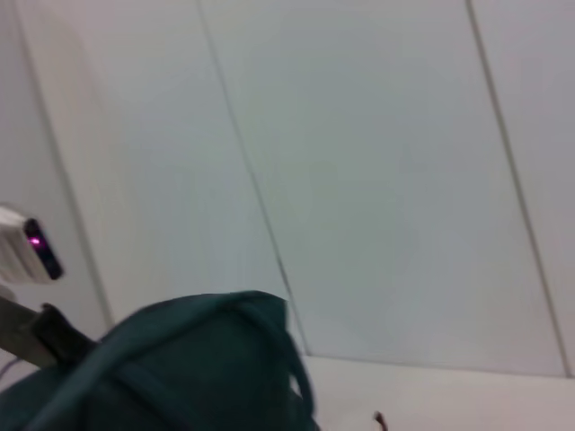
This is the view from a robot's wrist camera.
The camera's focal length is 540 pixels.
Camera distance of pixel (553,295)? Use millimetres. Approximately 497 millimetres.
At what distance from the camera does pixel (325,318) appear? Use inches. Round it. Around 29 inches.
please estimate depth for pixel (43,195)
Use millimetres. Its depth is about 1385 millimetres.
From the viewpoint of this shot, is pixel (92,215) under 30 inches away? nope
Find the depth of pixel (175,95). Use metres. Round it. Its depth is about 0.84 metres.
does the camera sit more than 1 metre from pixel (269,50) nope
